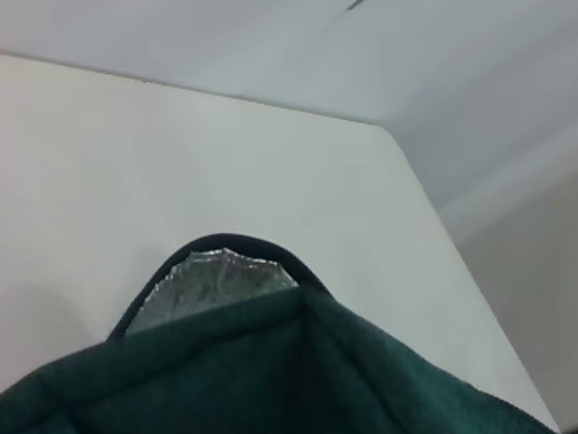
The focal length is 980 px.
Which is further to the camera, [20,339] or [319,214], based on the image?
[319,214]

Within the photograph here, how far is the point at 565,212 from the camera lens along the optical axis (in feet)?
5.05

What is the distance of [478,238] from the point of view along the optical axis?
160.0cm

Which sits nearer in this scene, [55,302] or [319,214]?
[55,302]

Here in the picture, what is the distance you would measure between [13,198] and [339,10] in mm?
274

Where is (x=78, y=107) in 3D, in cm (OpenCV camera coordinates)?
(-11.5, -5.9, 54.6)

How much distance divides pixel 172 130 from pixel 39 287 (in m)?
0.19

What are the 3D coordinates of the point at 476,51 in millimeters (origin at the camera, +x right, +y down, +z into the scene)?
(158, -139, 838)

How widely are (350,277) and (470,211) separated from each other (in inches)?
30.12

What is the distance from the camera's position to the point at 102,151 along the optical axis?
0.54m

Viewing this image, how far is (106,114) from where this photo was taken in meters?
0.56

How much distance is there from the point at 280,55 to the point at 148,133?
0.423ft

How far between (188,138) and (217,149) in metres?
0.03

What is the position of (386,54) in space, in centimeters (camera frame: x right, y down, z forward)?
(7.4, -12.3, 75.5)

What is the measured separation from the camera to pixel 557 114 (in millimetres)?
1157

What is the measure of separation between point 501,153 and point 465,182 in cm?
7.5

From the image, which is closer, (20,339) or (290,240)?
(20,339)

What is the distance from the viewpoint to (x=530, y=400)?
2.878 ft

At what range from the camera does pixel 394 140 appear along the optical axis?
0.97 meters

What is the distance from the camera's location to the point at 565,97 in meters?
1.11

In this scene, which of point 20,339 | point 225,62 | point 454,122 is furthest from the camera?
point 454,122

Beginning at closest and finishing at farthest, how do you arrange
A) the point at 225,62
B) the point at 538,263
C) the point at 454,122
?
the point at 225,62 < the point at 454,122 < the point at 538,263

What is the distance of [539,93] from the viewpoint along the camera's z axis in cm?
104.3
